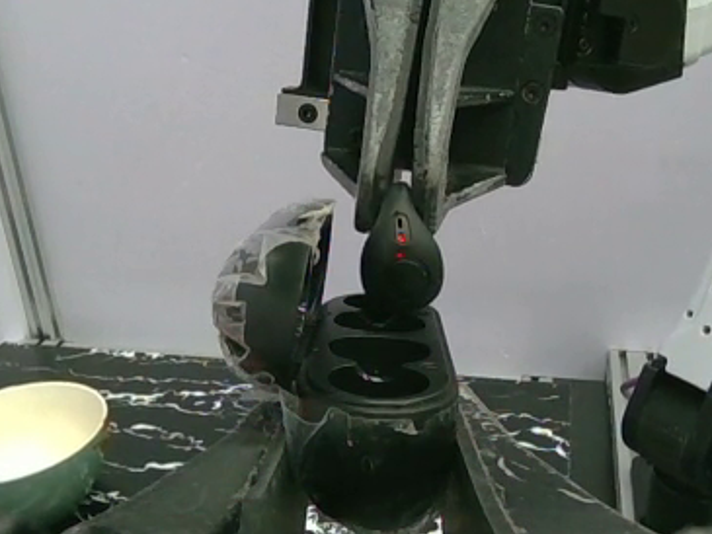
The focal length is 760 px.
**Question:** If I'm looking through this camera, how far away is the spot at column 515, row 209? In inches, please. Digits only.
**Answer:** 32.7

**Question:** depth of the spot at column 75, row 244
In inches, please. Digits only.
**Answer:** 38.5

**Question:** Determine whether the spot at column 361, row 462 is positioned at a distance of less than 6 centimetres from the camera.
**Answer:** no

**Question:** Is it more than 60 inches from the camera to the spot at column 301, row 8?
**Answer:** no

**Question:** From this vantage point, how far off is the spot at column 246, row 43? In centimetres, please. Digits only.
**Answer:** 82.9

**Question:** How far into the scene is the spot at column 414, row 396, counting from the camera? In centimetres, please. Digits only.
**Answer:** 11.2

